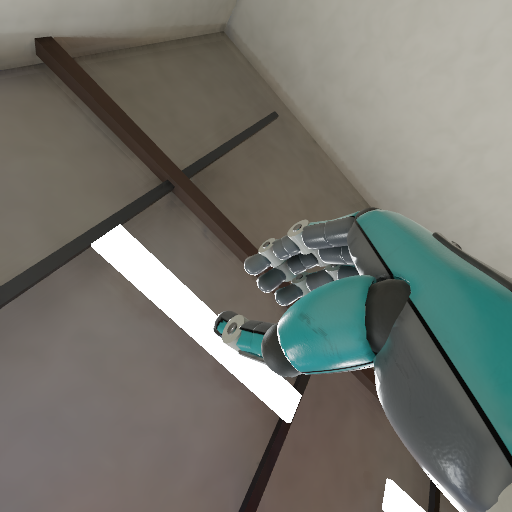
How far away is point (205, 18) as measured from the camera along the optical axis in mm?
4012

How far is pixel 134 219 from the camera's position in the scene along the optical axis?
2611mm

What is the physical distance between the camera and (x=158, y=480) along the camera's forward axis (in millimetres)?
2011

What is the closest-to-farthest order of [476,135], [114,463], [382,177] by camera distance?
[114,463], [476,135], [382,177]

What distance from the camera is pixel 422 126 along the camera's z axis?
4.101 m

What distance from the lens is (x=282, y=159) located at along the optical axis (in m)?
4.269

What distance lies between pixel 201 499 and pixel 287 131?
488.9cm

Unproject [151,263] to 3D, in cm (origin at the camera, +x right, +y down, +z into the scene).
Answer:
(-84.6, 6.1, 216.7)

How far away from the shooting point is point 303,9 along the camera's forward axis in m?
3.927

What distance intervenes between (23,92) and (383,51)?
438.0 cm

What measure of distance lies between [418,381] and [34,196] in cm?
290.7

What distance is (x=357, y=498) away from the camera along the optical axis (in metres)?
2.876

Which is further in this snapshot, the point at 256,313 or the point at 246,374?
the point at 256,313

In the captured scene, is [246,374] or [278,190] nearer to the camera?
[246,374]

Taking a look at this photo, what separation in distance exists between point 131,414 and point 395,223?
254.3 centimetres

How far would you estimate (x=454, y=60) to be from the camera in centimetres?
349.7

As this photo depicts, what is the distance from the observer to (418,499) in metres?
3.338

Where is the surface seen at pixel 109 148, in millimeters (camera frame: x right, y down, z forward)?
(-1492, -1095, 2727)

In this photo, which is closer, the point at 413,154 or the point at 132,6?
the point at 132,6

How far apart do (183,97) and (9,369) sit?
3.430 m

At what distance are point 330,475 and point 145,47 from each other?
5527 millimetres

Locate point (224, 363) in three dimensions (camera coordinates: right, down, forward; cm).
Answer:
(-26.0, 88.6, 220.7)

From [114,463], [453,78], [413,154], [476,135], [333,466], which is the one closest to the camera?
[114,463]
